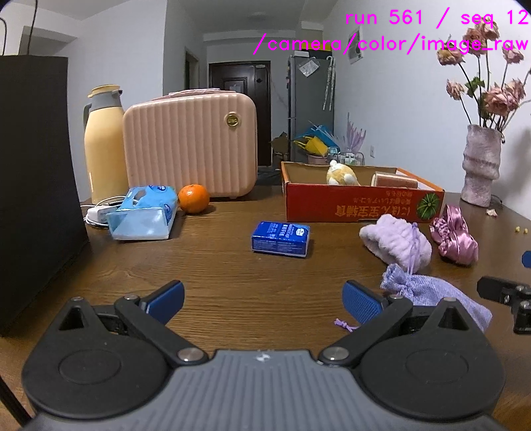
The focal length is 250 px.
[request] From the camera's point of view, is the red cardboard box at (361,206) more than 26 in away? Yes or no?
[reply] No.
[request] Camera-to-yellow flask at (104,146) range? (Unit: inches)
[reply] 19.3 in.
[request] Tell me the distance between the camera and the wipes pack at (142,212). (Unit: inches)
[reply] 13.8 in.
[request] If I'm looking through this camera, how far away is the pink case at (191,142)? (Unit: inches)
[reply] 19.1 in.
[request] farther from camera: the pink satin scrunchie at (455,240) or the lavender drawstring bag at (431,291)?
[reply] The pink satin scrunchie.
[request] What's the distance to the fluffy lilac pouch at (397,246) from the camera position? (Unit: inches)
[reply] 10.6 in.
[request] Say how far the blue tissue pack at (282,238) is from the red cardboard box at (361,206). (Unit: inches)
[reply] 7.2 in.
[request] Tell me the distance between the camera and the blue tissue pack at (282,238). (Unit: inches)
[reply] 12.6 in.
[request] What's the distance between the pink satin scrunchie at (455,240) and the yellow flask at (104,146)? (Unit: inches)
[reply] 28.3 in.
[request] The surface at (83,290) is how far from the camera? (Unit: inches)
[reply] 9.5 in.
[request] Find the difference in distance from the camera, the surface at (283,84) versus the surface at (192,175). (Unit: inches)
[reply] 144.6 in.
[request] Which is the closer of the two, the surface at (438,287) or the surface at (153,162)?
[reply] The surface at (438,287).
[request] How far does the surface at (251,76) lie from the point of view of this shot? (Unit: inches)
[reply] 162.2 in.
